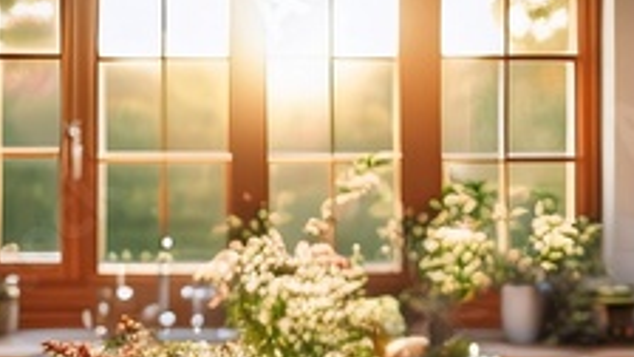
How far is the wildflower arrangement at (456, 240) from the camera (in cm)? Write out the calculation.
Edge pixels: (451, 182), (451, 309)
True size ~ 36.6 cm
Size in the image = 309 - 182 = 127 px
Focal length ~ 1410 px
Distance from the camera = focal length * true size / size in the image = 1410 * 36.6 / 127 = 406.3 cm
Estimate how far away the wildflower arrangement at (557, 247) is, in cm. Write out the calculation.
Edge pixels: (500, 262), (598, 262)
True size ~ 28.8 cm
Size in the image = 598 - 500 = 98 px
Distance from the camera = focal length * true size / size in the image = 1410 * 28.8 / 98 = 414.4 cm
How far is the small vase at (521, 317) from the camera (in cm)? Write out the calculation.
Edge pixels: (520, 283), (520, 343)
True size ~ 17.5 cm
Size in the image = 343 - 283 = 60 px
Distance from the camera = focal length * true size / size in the image = 1410 * 17.5 / 60 = 411.2 cm
